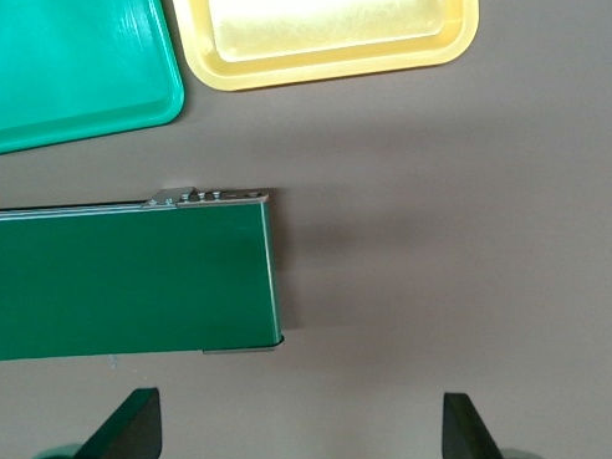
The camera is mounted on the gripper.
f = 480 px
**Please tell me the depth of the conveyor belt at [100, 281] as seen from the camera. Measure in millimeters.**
472mm

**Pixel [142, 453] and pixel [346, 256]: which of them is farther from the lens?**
pixel [346, 256]

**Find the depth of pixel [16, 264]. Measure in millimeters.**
470mm

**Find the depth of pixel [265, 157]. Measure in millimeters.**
495mm

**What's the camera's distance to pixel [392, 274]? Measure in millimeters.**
531mm

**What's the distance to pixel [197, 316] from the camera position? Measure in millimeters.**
481mm

